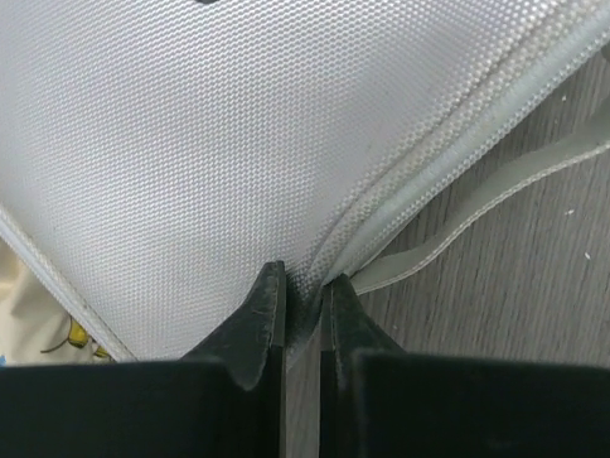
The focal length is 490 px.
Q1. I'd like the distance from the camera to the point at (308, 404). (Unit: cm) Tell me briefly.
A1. About 24.4 cm.

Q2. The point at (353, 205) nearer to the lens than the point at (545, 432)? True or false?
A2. False

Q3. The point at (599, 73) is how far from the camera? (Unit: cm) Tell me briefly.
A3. Maybe 18.4 cm.

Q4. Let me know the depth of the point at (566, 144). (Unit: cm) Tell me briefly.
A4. Roughly 17.0 cm.

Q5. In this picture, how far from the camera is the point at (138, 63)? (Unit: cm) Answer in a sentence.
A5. I'd estimate 14.3 cm.

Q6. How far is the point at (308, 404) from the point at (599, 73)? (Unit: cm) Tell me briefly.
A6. Estimated: 19.2 cm.

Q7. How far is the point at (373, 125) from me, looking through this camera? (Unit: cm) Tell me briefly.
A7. Maybe 12.7 cm.

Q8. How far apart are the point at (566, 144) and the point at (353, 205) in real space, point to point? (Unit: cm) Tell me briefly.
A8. About 9.3 cm, straight-line.

